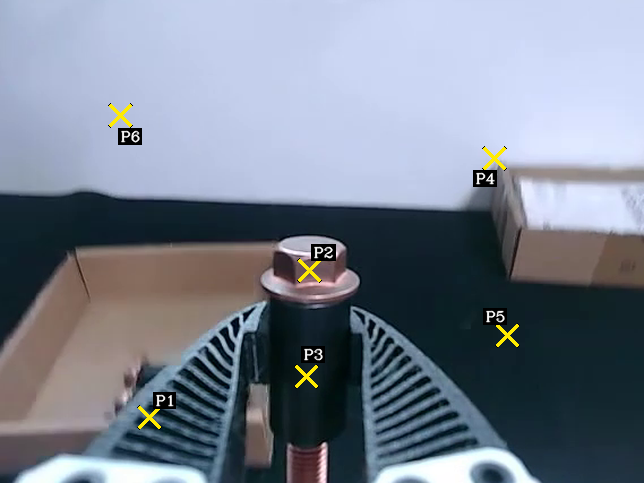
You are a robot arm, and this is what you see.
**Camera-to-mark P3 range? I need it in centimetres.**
~12.2 cm.

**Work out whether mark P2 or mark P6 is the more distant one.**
Mark P6.

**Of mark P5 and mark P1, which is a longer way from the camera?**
Mark P5.

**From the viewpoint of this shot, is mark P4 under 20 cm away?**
No.

